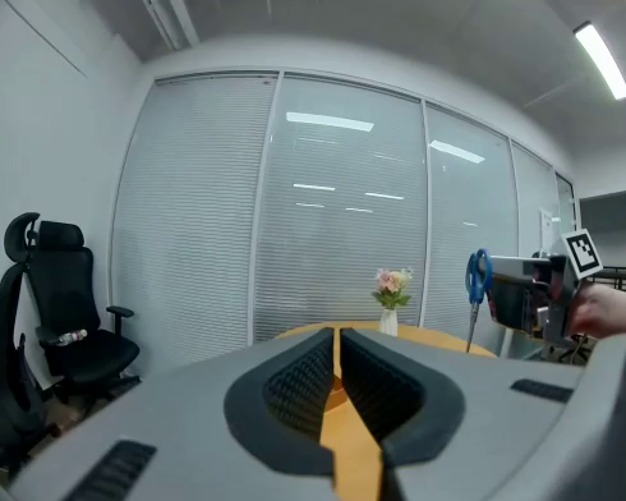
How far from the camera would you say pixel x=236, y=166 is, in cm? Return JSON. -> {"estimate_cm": 108.3}
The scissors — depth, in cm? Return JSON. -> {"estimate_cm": 22.4}
